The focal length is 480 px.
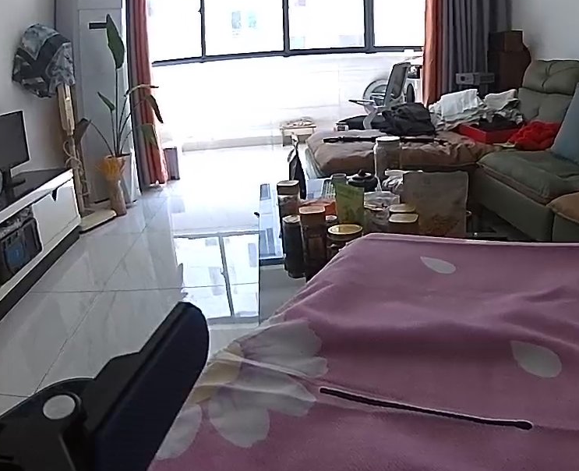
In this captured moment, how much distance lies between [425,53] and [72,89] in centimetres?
275.8

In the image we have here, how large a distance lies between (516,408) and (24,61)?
3213 mm

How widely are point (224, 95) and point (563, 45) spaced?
11.271ft

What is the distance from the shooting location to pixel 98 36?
302.9 cm

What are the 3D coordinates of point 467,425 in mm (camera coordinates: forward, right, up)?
(229, 89, -104)

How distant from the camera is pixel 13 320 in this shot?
6.032 feet

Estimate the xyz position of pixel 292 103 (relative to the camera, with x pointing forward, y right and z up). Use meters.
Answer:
(5.002, 0.011, 1.398)

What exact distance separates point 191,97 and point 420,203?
4.225m

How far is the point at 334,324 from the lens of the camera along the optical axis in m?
0.328

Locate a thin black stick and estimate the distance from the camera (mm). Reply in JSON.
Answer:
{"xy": [426, 413], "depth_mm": 244}

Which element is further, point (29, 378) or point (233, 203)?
point (233, 203)

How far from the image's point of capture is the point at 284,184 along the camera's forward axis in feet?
4.861

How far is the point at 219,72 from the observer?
16.113 feet

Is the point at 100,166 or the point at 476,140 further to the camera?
the point at 100,166

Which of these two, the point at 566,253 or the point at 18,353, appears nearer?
the point at 566,253

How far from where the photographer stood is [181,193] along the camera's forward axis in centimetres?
362.1

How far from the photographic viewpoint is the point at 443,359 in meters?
0.288

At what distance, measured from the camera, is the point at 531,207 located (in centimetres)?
181.0
